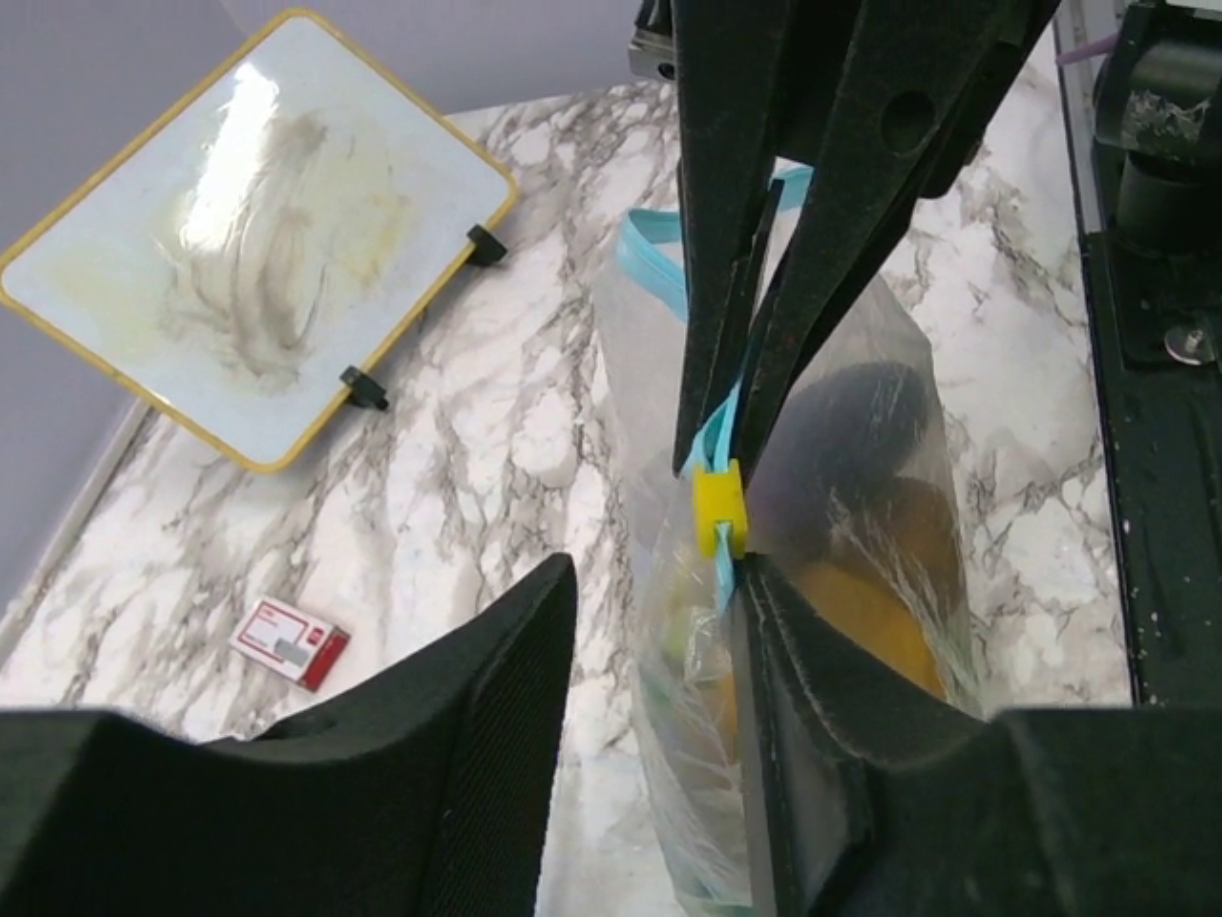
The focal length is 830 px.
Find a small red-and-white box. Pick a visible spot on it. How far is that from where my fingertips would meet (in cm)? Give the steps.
Where the fingertips would meet: pixel (652, 572), depth ≈ 14.9 cm
Small red-and-white box: pixel (283, 639), depth ≈ 49.4 cm
Forward = object depth − fingertip depth = 49.4 − 14.9 = 34.5 cm
Right of the fingertips ≈ -23.8 cm
Down from the fingertips ≈ 8.4 cm
Total distance = √(forward² + right² + down²) = √(34.5² + (-23.8)² + 8.4²) = 42.7 cm
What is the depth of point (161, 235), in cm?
55.2
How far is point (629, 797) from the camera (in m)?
0.40
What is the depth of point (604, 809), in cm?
40.2
